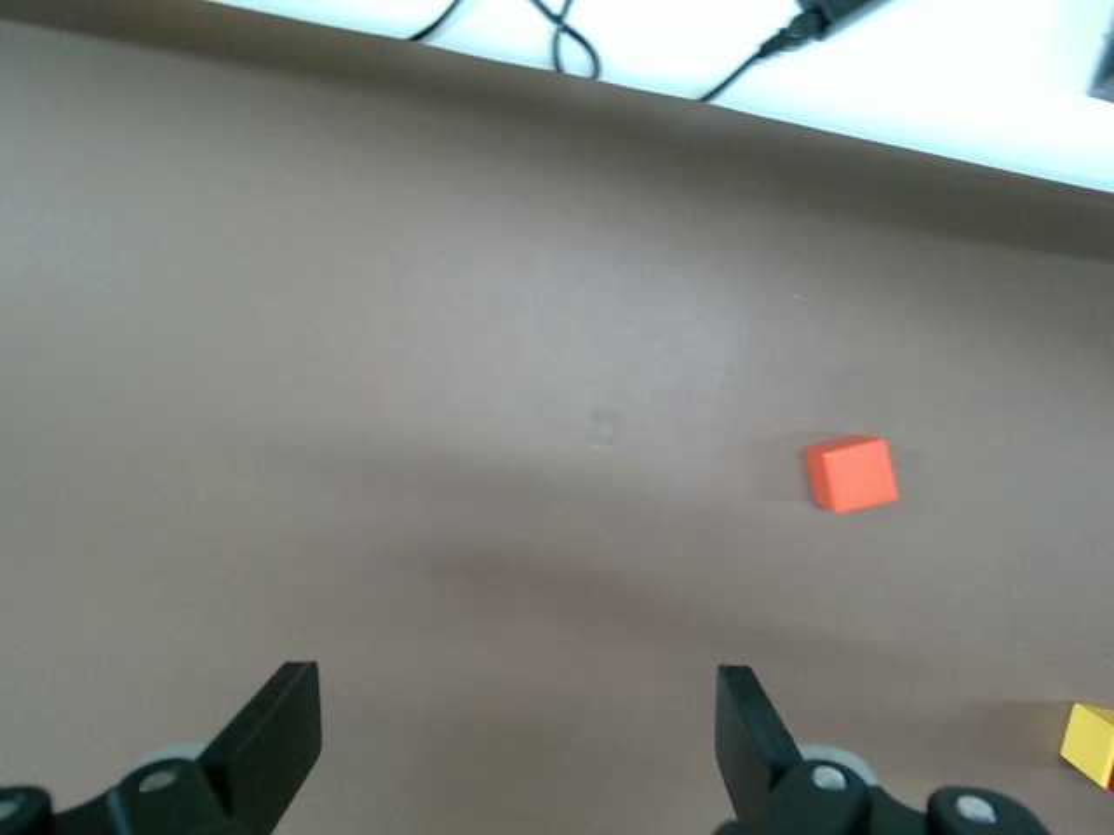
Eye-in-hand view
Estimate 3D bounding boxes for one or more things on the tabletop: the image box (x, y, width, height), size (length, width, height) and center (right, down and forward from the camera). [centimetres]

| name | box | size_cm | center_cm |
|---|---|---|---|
| orange cube | [804, 435, 94, 76] | [5.8, 5.7, 4.8] | [23.0, 4.2, 53.8] |

